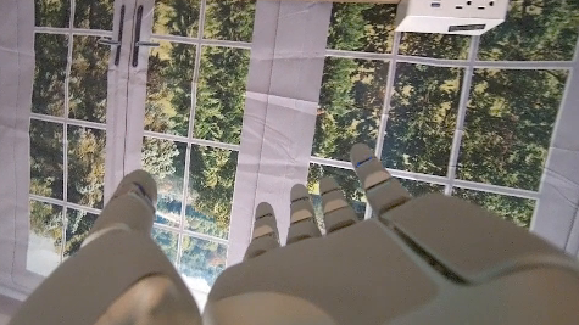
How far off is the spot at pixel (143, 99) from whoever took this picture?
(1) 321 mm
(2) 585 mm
(2)
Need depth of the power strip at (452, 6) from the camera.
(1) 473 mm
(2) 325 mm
(1)
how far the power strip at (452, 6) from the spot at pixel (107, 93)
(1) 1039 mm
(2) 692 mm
(2)
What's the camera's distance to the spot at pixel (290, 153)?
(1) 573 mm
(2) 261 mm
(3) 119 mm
(1)
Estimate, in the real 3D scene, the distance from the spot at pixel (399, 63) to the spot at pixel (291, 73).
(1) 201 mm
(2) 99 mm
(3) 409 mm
(1)
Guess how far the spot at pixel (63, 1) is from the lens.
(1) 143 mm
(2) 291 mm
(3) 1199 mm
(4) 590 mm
(4)
